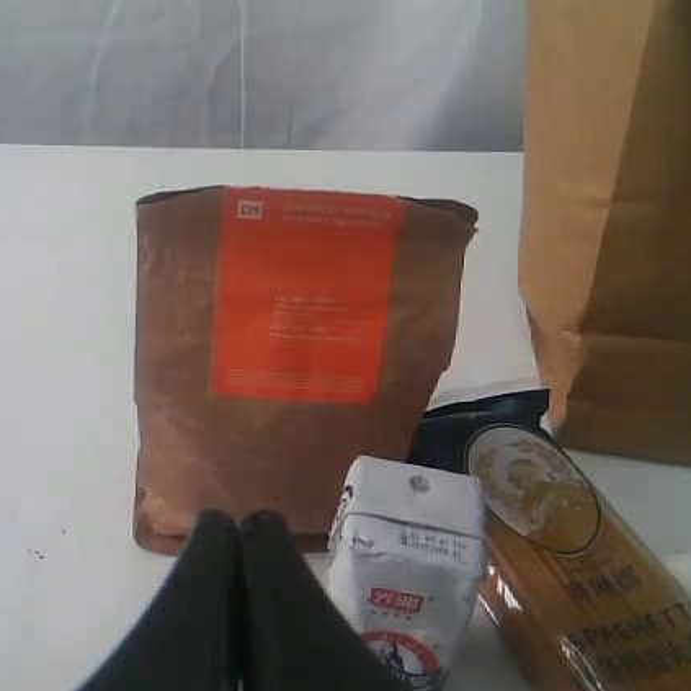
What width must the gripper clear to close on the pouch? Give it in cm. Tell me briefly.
Somewhere near 11.9 centimeters.
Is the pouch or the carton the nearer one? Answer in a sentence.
The carton is nearer.
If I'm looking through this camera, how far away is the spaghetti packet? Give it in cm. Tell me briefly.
32.6 centimeters from the camera.
